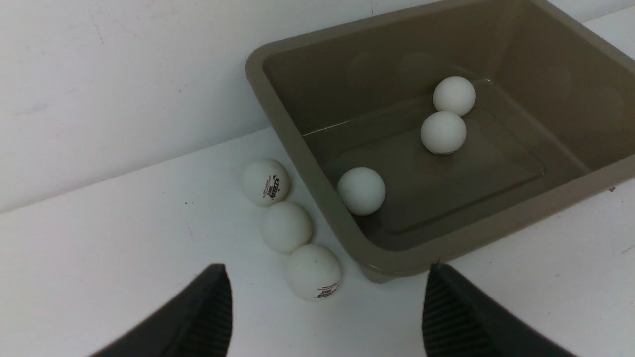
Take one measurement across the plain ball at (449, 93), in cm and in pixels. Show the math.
True size ~ 3.8 cm
Opposite edges: (435, 90), (474, 100)
Size in pixels = sqrt((474 - 435)**2 + (100 - 90)**2) = 40 px
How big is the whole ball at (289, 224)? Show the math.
True size ~ 3.8 cm
Opposite edges: (263, 240), (307, 214)
Size in pixels = sqrt((307 - 263)**2 + (240 - 214)**2) = 51 px
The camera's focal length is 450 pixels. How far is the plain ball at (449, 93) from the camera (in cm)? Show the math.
Distance from the camera = focal length * true size / size in pixels = 450 * 3.8 / 40 = 42.8 cm
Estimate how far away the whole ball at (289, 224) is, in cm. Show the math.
Distance from the camera = focal length * true size / size in pixels = 450 * 3.8 / 51 = 33.5 cm
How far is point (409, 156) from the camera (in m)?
0.412
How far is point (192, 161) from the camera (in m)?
0.401
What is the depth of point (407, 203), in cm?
37.8
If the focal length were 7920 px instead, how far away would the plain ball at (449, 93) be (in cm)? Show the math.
Distance from the camera = focal length * true size / size in pixels = 7920 * 3.8 / 40 = 752.4 cm
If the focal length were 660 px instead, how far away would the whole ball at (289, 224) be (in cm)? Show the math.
Distance from the camera = focal length * true size / size in pixels = 660 * 3.8 / 51 = 49.2 cm
